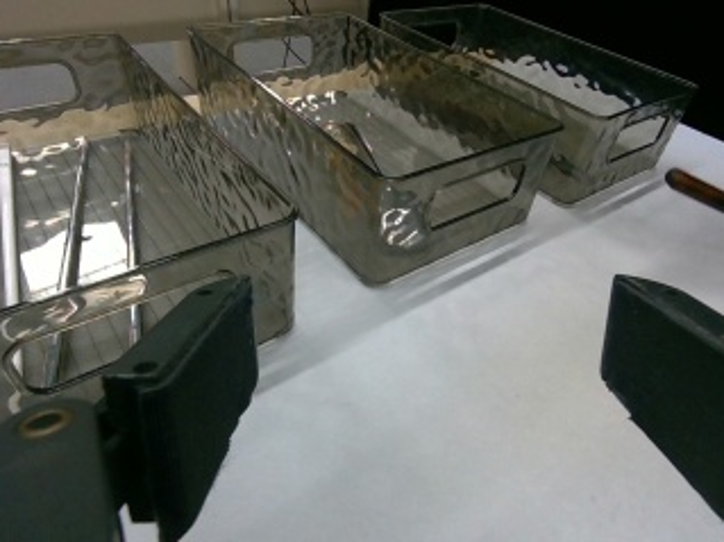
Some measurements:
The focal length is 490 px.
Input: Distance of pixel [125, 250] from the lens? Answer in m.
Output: 0.302 metres.
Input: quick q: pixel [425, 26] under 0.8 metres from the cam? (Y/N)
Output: Y.
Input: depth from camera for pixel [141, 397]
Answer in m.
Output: 0.063 metres.
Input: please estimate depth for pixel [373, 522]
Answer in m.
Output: 0.196 metres.
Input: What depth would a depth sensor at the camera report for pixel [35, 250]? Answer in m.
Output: 0.297 metres.
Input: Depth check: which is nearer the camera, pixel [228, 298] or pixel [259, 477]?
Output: Pixel [228, 298].
